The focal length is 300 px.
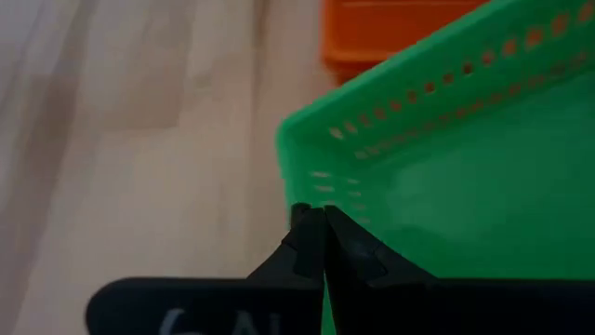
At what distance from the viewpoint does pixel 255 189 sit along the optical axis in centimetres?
16.7

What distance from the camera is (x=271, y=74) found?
0.20 m

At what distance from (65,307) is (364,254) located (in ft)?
0.52

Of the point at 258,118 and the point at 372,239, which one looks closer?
the point at 372,239

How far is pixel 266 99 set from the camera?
0.625 ft

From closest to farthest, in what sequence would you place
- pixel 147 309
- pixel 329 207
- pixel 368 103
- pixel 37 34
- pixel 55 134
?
pixel 147 309, pixel 329 207, pixel 368 103, pixel 55 134, pixel 37 34

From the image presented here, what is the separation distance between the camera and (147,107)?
0.19 m

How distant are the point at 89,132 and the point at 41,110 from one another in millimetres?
40

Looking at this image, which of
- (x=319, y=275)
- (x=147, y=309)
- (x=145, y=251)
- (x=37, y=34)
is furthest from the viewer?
(x=37, y=34)

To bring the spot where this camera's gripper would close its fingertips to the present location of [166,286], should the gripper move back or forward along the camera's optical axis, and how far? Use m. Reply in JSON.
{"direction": "back", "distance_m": 0.075}

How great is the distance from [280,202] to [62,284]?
0.383ft

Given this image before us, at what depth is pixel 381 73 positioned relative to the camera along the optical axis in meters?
0.12

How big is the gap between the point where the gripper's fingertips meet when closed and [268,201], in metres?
0.06

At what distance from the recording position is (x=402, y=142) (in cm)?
15.2

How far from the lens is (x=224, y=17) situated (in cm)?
21.9

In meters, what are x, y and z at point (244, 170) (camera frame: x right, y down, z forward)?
(-0.031, 0.000, 0.172)

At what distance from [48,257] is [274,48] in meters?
0.18

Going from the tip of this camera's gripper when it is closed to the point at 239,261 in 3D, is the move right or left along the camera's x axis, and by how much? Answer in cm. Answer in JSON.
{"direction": "left", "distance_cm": 4.1}

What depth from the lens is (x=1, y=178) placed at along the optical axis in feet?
0.57

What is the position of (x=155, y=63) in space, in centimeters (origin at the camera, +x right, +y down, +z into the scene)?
(-9.8, -7.3, 20.4)

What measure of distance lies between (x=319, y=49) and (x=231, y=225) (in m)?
0.13

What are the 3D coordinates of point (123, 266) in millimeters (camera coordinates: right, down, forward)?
(-90, 49, 153)

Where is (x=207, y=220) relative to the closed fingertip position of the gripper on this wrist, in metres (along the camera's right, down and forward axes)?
(-0.059, 0.008, 0.051)

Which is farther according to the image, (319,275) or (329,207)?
(329,207)

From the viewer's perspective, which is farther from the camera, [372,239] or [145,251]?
[145,251]

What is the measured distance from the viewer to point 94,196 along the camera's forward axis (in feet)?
0.55

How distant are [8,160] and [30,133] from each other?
0.02 m
